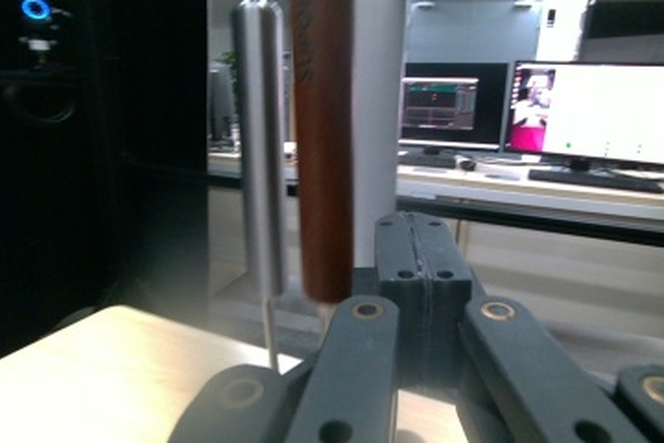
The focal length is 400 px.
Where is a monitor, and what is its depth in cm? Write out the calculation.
Position in the image: (452, 91)
Edge pixels: (451, 147), (455, 63)
Apparent size = √((455 - 451)² + (147 - 63)²) = 84 px
Actual size ≈ 34.7 cm
Depth = focal length · actual size / apparent size = 400 · 34.7 / 84 = 165.2 cm
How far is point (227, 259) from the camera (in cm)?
182.7
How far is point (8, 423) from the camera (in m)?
0.435
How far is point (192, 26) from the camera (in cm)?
121.4
